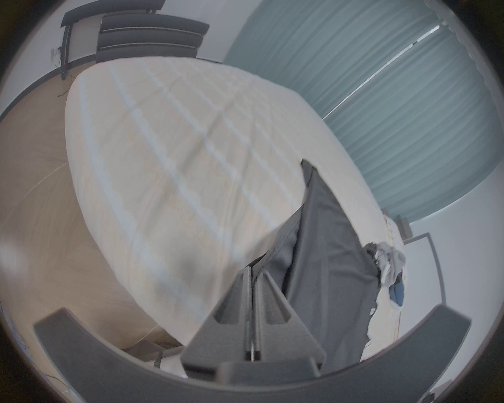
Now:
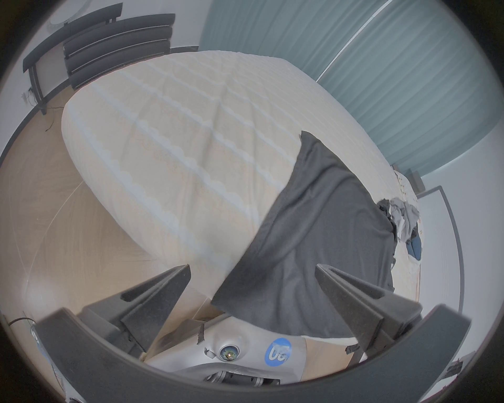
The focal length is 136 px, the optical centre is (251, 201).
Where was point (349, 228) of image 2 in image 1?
[333, 270]
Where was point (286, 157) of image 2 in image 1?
[277, 183]
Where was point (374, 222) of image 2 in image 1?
[360, 265]
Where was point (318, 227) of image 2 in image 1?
[299, 266]
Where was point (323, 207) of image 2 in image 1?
[308, 244]
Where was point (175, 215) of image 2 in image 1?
[135, 217]
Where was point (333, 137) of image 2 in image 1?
[329, 173]
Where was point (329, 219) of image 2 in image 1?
[313, 258]
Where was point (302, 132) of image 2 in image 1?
[303, 160]
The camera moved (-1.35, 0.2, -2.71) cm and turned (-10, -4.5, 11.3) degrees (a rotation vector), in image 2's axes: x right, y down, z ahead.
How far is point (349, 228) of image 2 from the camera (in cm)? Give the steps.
In image 1: (333, 270)
Lens distortion: too large to triangulate
Estimated depth ≈ 26.9 cm
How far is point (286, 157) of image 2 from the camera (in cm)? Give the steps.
In image 1: (277, 183)
Lens distortion: small
Corrected for the turn = (277, 183) rotated by (10, 4.5, -11.3) degrees = (283, 151)
Parallax in y = 151 - 157 = -6 px, too small to triangulate
Estimated depth ≈ 26.2 cm
